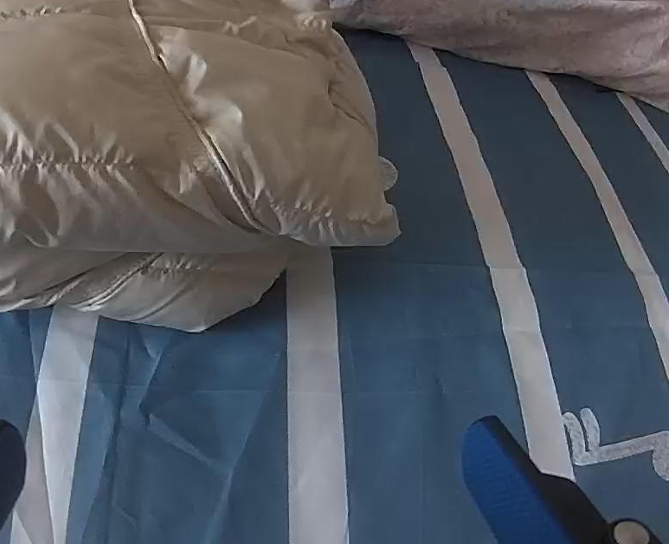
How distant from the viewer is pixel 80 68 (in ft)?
0.588

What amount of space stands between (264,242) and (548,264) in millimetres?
212

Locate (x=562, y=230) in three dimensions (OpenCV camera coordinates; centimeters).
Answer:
(17.1, -3.0, 36.8)

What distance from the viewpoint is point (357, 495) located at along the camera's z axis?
0.771 feet

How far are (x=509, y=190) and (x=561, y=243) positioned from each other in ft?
0.186

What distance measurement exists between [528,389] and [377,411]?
0.304 feet

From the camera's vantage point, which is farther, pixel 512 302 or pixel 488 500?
pixel 512 302

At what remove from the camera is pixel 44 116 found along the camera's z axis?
0.545ft

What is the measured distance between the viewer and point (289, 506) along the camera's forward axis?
0.226m

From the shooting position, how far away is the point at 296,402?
257 mm

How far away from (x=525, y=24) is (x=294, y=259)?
1.131ft

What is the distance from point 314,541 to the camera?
0.218m

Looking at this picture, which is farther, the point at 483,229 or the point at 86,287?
the point at 483,229

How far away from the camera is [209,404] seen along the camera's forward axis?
0.813 ft

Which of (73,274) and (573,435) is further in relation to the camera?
(573,435)

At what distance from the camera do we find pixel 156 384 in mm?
248

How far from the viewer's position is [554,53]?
48.3cm

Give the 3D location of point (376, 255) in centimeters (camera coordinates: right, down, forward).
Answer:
(2.6, -1.0, 32.3)

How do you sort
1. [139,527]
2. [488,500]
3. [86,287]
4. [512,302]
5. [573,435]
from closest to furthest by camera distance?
[488,500]
[139,527]
[86,287]
[573,435]
[512,302]

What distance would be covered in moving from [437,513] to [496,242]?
0.185m

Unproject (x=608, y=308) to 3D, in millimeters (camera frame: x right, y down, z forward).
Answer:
(192, 24, 332)

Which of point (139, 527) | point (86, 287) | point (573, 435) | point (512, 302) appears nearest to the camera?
point (139, 527)

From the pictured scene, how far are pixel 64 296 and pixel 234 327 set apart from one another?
0.090 meters
